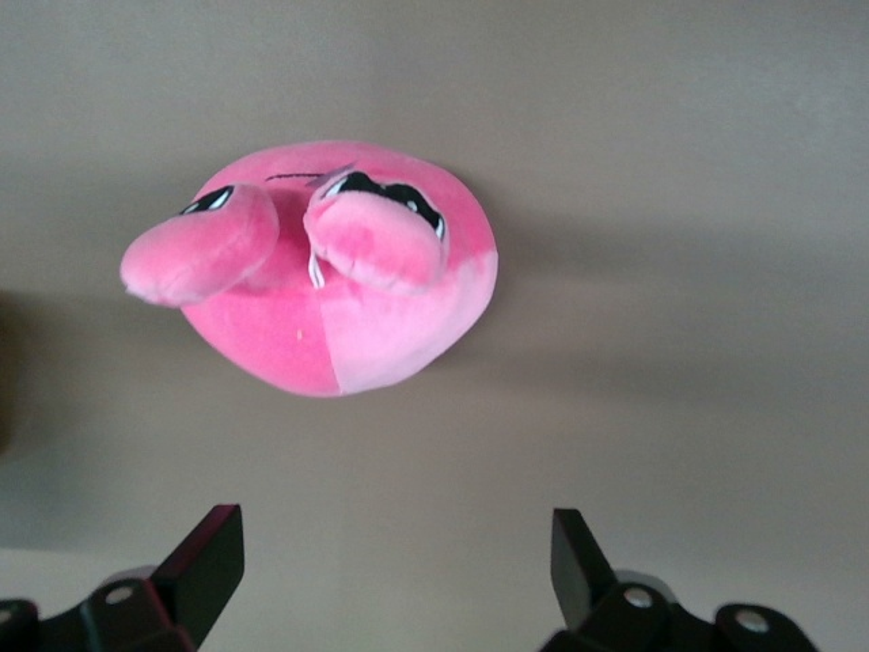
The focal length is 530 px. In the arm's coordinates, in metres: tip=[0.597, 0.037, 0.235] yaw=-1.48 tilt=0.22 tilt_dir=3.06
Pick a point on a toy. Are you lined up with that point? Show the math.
Toy: at (285, 295)
Where the gripper would land: (424, 359)
Gap right in the image ~ -0.057 m
Gap up in the image ~ 0.049 m
Image right, in the arm's axes = (cos(yaw), sin(yaw)) = (cos(-1.48), sin(-1.48)) = (0.091, -0.996)
Image up, in the arm's axes = (-sin(yaw), cos(yaw)) = (0.996, 0.091)
Move = gap right * image right + gap up * image up = -0.057 * (0.091, -0.996) + 0.049 * (0.996, 0.091) = (0.044, 0.061) m
Target = tip + move = (0.597, 0.037) + (0.044, 0.061) = (0.641, 0.098) m
Length of the move = sqrt(0.044**2 + 0.061**2) = 0.075 m
Lined up (within 0.02 m)? 0.075 >= 0.02, so no
